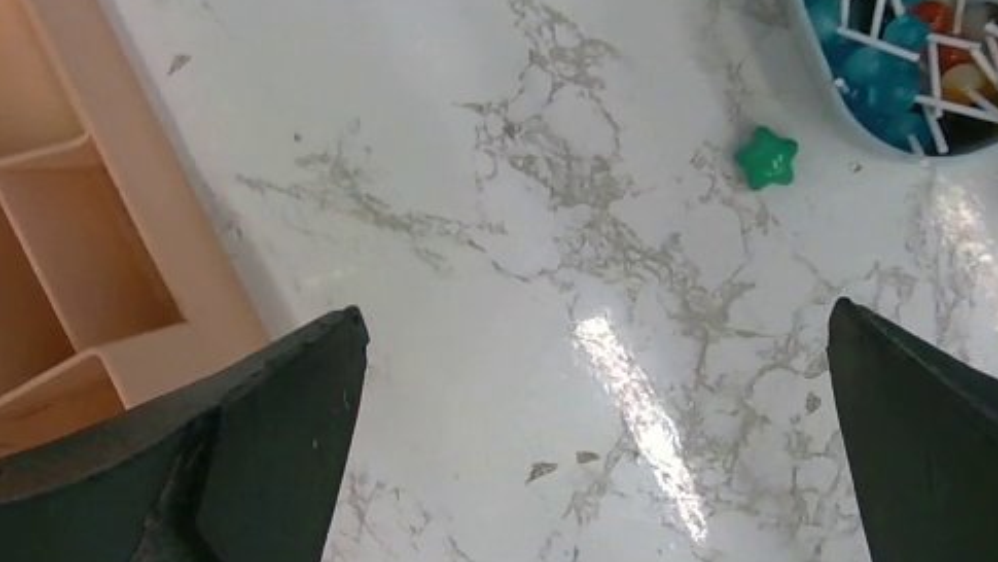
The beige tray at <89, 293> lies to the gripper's left.
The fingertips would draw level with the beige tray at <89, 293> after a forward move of 3.5 inches.
